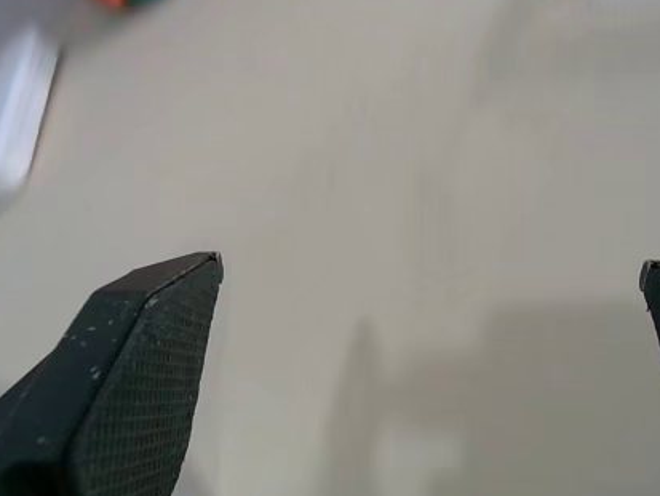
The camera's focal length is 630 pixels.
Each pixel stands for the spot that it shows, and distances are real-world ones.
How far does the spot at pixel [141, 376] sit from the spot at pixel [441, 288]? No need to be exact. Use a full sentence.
A straight line from the spot at pixel [441, 288] to the spot at pixel [141, 376] would be 131 mm long.
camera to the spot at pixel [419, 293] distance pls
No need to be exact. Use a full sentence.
The spot at pixel [419, 293] has a depth from the camera of 196 mm.
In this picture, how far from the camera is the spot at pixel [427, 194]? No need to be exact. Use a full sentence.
The distance from the camera to the spot at pixel [427, 194] is 216 mm.
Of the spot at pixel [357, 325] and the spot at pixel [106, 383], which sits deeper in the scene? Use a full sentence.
Of the two, the spot at pixel [357, 325] and the spot at pixel [106, 383], the farther is the spot at pixel [357, 325].
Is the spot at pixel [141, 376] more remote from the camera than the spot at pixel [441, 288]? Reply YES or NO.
NO
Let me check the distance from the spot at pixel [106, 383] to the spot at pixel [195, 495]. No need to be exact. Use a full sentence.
Measured point to point, the spot at pixel [106, 383] and the spot at pixel [195, 495] are 159 mm apart.
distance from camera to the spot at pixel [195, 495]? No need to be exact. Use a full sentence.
The range from the camera to the spot at pixel [195, 495] is 209 mm.
